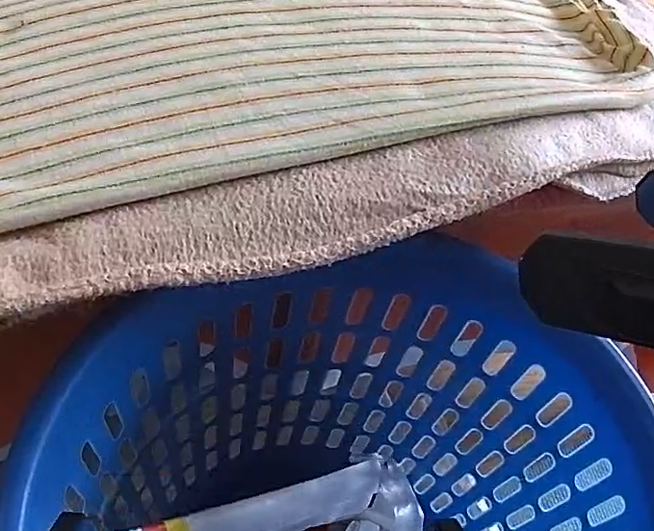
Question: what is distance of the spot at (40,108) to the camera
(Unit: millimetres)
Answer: Roughly 165 mm.

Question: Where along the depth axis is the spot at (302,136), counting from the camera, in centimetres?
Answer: Its depth is about 17.7 cm.

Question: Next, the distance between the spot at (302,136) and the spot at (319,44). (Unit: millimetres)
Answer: Close to 57 mm.

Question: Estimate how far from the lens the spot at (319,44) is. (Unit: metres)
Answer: Maybe 0.213 m.

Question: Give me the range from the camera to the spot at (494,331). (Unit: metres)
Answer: Roughly 0.258 m from the viewpoint.

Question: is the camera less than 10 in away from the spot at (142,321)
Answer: Yes

